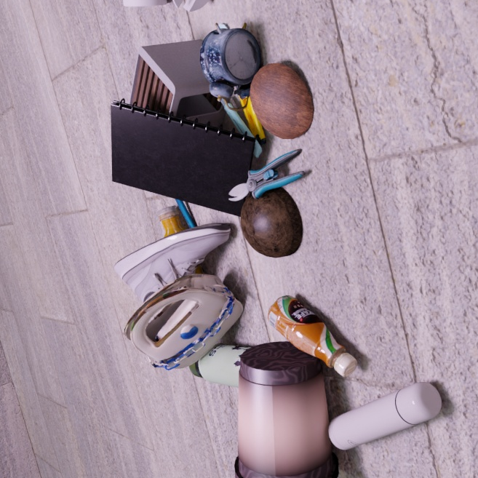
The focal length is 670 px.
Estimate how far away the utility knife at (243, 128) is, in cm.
106.2
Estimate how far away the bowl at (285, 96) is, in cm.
96.8
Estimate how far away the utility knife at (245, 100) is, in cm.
105.8
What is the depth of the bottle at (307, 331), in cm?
104.4
